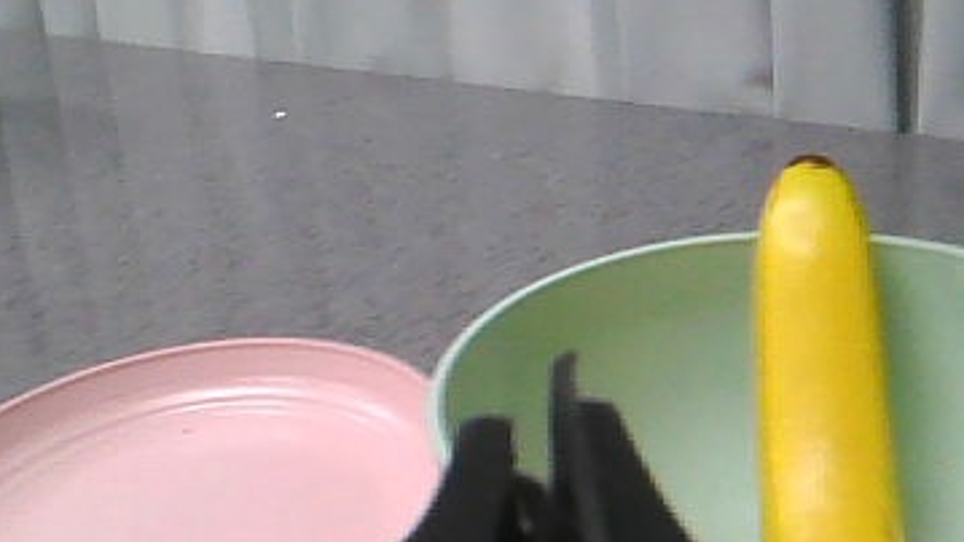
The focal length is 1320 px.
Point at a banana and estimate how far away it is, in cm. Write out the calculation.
Location: (828, 457)
Opposite edges: (759, 384), (884, 375)
Size in pixels = sqrt((884 - 759)^2 + (384 - 375)^2) = 125 px
Real size ≈ 3.7 cm
Distance = focal length * real size / size in pixels = 1320 * 3.7 / 125 = 39.1 cm
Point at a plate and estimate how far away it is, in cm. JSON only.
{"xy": [170, 511], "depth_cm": 48.6}
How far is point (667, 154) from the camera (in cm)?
83.9
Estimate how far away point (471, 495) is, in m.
0.096
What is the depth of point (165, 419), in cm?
54.4
